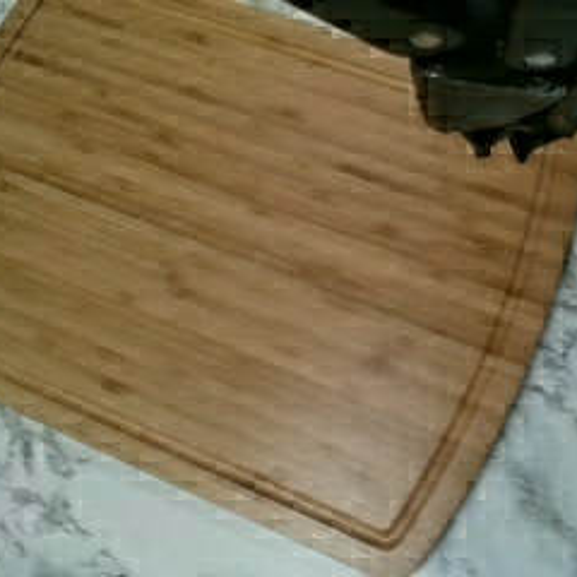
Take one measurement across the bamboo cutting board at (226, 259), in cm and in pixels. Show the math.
Actual size ≈ 29.1 cm
Edge pixels: (133, 462), (329, 36)
Apparent size = √((329 - 133)² + (462 - 36)²) = 469 px
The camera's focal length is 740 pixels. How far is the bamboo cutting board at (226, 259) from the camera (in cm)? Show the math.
Distance from the camera = focal length × actual size / apparent size = 740 × 29.1 / 469 = 45.9 cm
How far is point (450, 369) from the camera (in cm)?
42.2
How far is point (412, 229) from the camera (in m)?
0.444
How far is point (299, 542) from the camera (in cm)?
41.5
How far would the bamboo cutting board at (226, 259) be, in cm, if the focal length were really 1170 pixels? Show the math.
Distance from the camera = focal length × actual size / apparent size = 1170 × 29.1 / 469 = 72.6 cm
